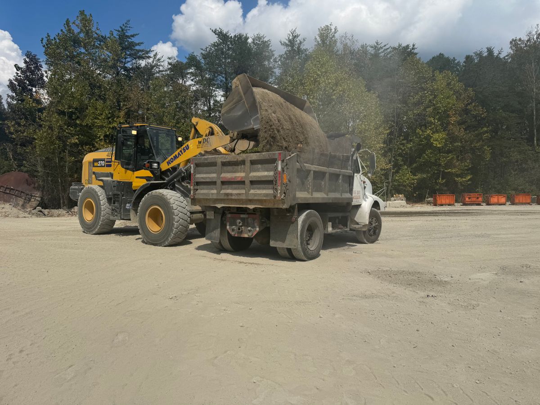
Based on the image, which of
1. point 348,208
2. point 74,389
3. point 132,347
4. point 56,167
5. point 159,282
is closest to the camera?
point 74,389

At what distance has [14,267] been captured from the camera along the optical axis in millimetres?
6570

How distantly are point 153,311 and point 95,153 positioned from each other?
31.6 ft

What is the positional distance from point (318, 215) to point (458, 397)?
198 inches

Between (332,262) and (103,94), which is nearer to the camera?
(332,262)

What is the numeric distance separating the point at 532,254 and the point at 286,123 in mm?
6090

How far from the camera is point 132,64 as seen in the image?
139 feet

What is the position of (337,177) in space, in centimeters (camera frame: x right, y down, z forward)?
(150, -55, 814)

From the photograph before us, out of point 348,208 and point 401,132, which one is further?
point 401,132

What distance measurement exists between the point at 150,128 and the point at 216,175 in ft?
13.6

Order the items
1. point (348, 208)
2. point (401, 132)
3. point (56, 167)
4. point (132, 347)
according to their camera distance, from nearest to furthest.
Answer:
point (132, 347) → point (348, 208) → point (56, 167) → point (401, 132)

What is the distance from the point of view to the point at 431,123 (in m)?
36.8

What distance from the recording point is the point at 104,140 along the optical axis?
24.7 metres

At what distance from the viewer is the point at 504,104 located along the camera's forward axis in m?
47.7

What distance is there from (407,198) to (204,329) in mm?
39302

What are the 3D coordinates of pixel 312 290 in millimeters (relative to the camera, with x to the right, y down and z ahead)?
(599, 1232, 5121)

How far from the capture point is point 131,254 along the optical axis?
788cm

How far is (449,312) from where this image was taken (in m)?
4.36

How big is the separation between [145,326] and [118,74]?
3849 centimetres

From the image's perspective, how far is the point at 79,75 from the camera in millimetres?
27891

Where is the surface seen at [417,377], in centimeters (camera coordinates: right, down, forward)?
(115, 136, 286)

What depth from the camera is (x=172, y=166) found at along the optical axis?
9984 mm
